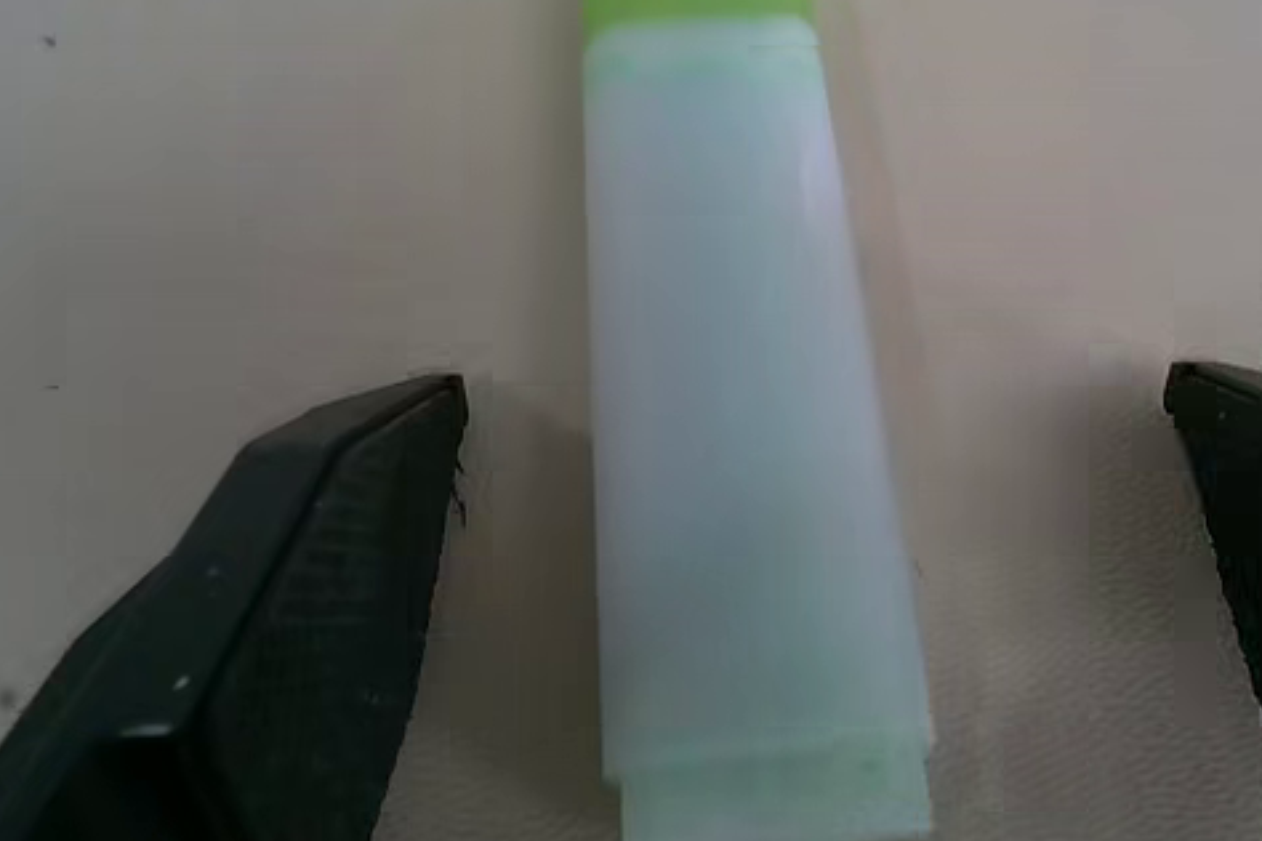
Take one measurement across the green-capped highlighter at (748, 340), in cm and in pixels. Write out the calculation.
True size ≈ 2.5 cm
Endpoints: (591, 349), (865, 335)
Apparent size = √((865 − 591)² + (349 − 335)²) = 274 px
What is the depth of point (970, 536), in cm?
10.4
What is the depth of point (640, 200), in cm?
10.1
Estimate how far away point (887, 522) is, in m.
0.089
